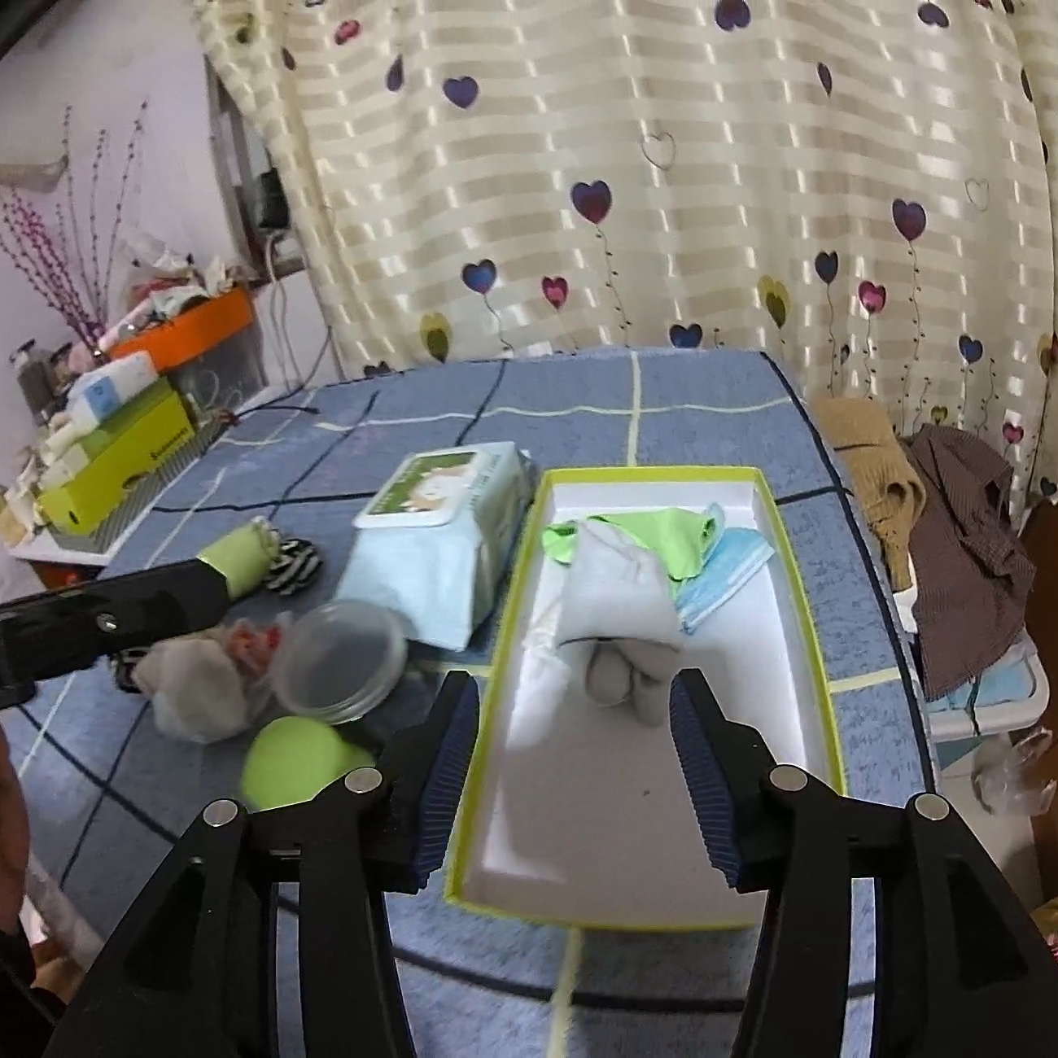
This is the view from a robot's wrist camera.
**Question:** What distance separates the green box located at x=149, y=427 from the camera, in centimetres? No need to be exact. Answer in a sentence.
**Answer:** The depth of the green box located at x=149, y=427 is 56 centimetres.

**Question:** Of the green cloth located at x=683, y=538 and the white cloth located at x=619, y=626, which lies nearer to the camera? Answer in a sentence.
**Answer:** The nearer to the camera, of the green cloth located at x=683, y=538 and the white cloth located at x=619, y=626, is the white cloth.

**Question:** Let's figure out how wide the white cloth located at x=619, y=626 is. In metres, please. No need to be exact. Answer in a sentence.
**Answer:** To grasp the white cloth located at x=619, y=626, the gripper must open about 0.06 metres.

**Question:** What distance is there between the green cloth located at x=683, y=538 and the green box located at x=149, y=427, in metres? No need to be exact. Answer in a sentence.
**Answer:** The direct distance between the green cloth located at x=683, y=538 and the green box located at x=149, y=427 works out to 0.80 metres.

